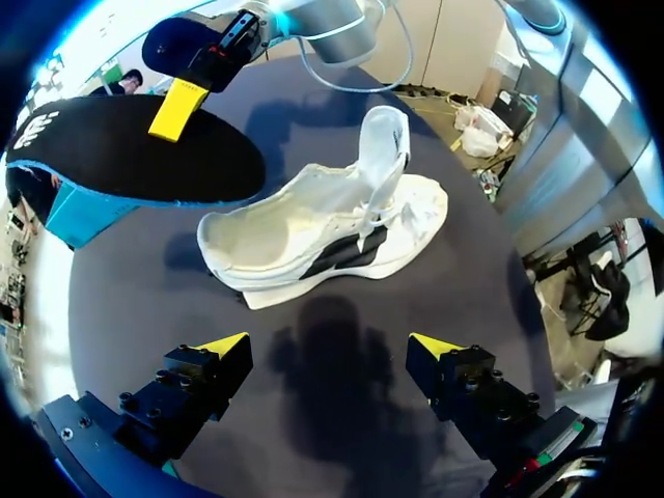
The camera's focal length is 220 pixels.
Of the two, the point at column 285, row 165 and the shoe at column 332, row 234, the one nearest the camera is the shoe at column 332, row 234.
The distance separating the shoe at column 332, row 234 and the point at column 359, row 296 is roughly 4.2 inches.
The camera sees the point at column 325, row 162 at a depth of 13.3 inches.
